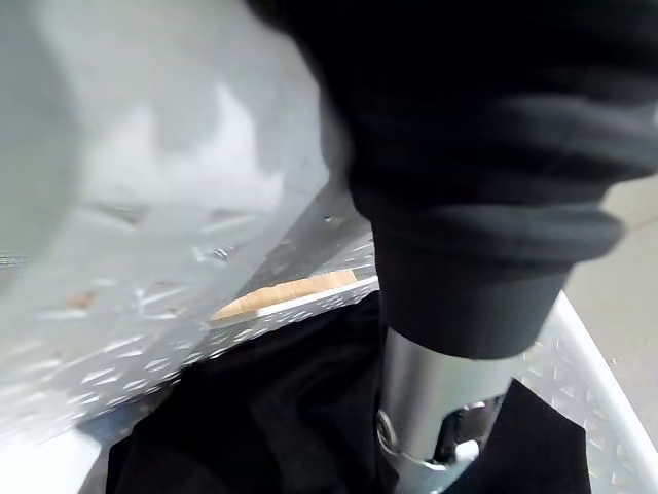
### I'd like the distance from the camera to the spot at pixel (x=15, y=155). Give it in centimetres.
3.4

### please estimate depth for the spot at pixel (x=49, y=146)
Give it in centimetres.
3.5

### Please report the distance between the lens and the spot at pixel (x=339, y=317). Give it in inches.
7.0

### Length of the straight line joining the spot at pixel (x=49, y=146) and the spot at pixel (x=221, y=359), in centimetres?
14.4

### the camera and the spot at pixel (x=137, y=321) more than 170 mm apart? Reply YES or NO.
NO

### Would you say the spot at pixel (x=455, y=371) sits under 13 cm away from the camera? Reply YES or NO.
YES

